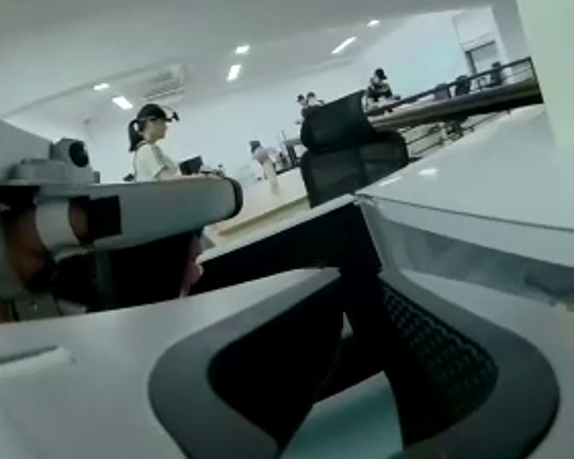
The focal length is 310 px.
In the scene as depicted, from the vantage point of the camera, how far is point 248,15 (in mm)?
2792

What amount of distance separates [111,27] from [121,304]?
3.540m

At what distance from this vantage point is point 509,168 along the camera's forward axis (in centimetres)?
21.2

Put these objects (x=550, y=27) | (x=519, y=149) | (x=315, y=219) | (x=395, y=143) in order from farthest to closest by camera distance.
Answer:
(x=395, y=143) > (x=315, y=219) > (x=519, y=149) > (x=550, y=27)

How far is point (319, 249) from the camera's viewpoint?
0.360 metres

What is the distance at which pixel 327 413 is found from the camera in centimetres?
39.9

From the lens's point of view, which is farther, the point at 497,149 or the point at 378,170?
the point at 378,170

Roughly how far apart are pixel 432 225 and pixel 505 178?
0.246 feet

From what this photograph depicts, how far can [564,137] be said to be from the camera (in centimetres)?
17.8

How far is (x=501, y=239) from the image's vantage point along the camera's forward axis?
0.181m

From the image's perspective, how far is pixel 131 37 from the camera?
2.690 metres

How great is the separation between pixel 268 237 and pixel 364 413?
0.248m

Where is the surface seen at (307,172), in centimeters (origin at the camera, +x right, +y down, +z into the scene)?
(7.4, -21.4, 117.5)

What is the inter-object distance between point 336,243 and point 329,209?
1.64 inches

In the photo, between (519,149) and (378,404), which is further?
(378,404)

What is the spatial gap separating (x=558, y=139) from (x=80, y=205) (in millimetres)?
332

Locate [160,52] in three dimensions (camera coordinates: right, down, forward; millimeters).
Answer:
(-1398, -1712, 2832)

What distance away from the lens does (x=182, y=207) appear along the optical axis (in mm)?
169

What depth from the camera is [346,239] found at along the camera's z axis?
1.177 feet

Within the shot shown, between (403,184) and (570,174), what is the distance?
0.176 metres

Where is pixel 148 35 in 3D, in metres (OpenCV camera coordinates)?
(-1.526, -1.836, 2.719)

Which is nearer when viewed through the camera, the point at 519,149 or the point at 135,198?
the point at 135,198

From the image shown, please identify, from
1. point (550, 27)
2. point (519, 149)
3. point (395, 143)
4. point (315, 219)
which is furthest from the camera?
point (395, 143)
